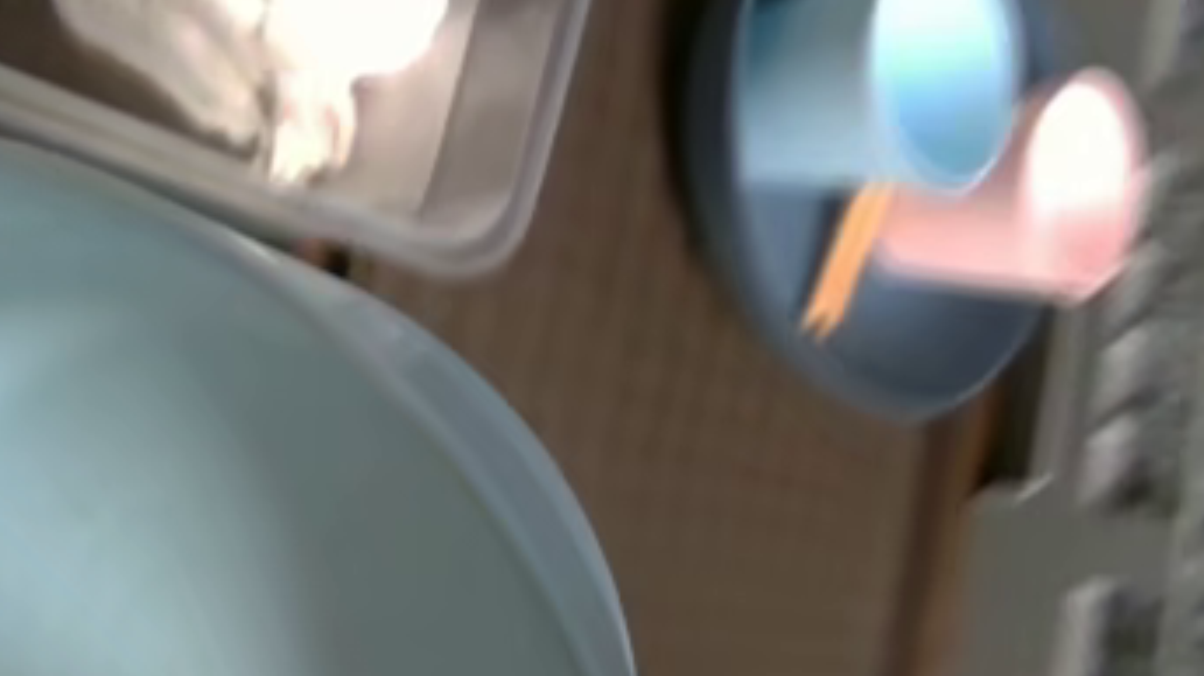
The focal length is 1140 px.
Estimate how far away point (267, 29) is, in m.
0.274
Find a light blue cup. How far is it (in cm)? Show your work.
Location: (925, 89)
Edges: (748, 54), (1024, 59)
Apparent span = sqrt((1024 - 748)^2 + (59 - 54)^2) = 276 px
Actual span: about 9.3 cm
Distance from the camera = focal length * actual span / apparent span = 1140 * 9.3 / 276 = 38.4 cm
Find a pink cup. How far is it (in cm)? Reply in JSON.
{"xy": [1027, 239], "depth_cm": 39.5}
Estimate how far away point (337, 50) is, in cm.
27.8
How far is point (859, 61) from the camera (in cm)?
33.1
